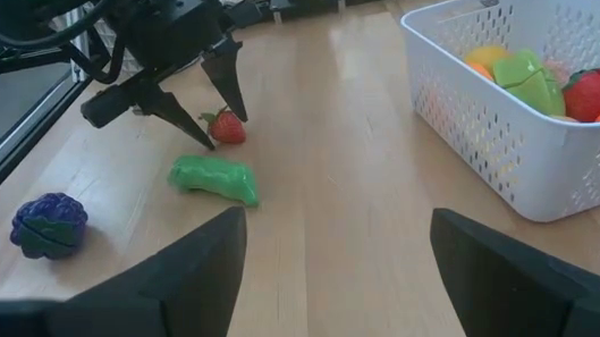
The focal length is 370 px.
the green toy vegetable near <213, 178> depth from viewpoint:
300 millimeters
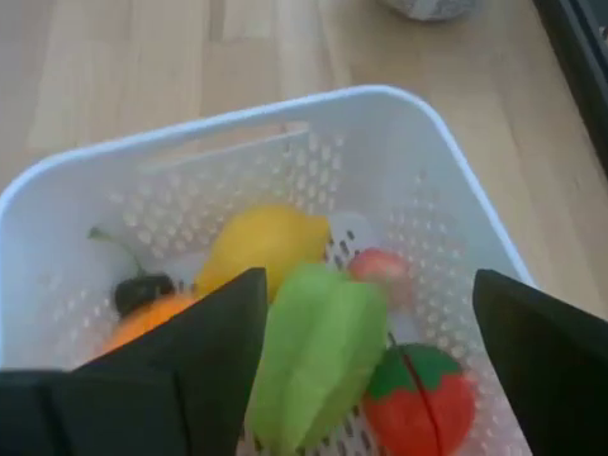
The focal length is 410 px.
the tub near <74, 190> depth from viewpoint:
140 millimeters
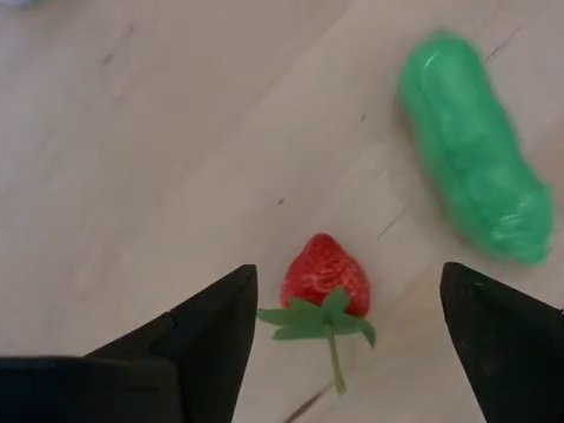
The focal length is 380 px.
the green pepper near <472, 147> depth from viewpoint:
120 millimeters
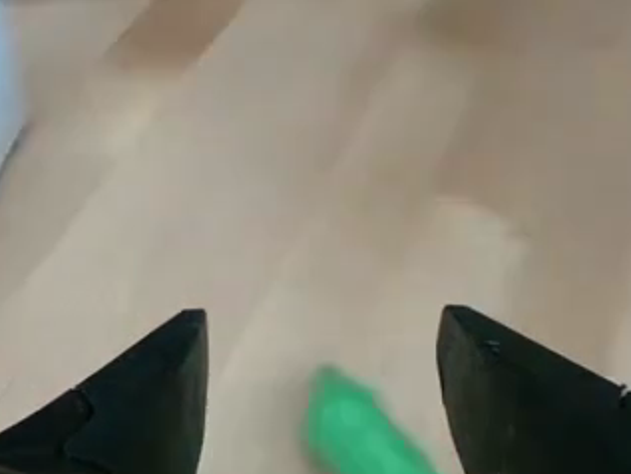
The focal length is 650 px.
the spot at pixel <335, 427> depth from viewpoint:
227 millimeters
